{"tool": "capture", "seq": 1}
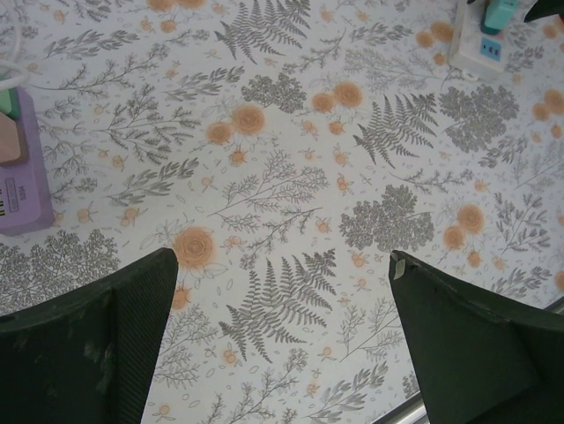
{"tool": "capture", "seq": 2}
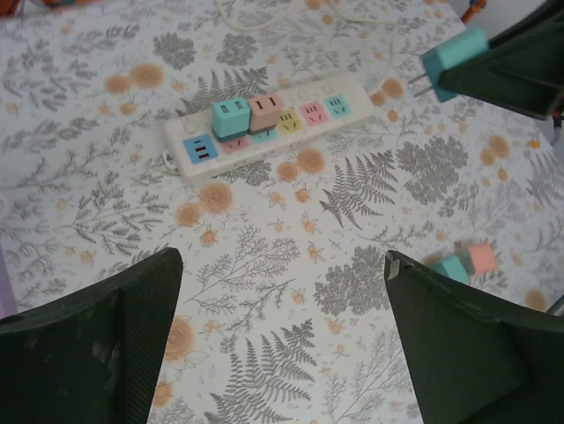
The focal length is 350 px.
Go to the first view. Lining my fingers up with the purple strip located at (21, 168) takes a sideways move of 10.1 in left.
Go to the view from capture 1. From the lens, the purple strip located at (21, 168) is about 13.3 in away.
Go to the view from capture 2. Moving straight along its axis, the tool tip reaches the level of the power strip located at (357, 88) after 15.6 in.
